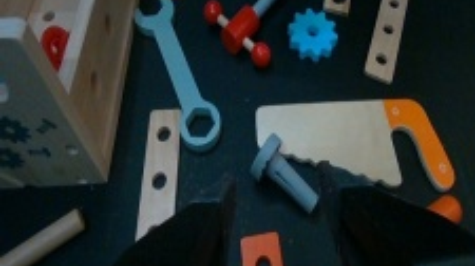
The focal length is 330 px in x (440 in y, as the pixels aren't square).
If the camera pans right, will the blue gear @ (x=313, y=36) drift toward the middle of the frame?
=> yes
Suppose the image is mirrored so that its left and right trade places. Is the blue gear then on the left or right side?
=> left
